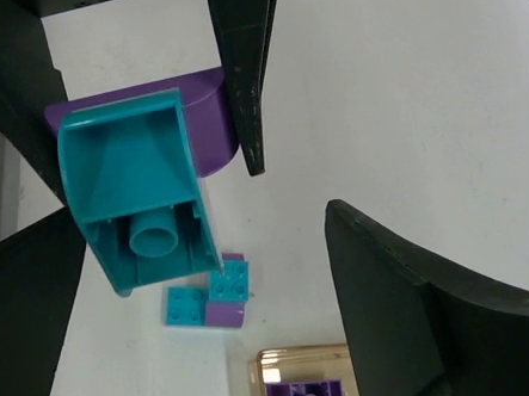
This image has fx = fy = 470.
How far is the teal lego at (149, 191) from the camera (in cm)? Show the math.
True span ≈ 3.2 cm
Endpoints: (70, 210), (197, 180)
Span in the image = √((197 − 70)² + (210 − 180)²) = 130 px
Depth = focal length × true span ÷ span in the image = 470 × 3.2 ÷ 130 = 11.6 cm
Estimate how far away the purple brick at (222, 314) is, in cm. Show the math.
True span ≈ 3.0 cm
Endpoints: (206, 314), (243, 316)
Span in the image = √((243 − 206)² + (316 − 314)²) = 37 px
Depth = focal length × true span ÷ span in the image = 470 × 3.0 ÷ 37 = 38.1 cm
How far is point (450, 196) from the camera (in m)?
0.49
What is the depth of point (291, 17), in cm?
57.5
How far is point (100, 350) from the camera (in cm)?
39.3
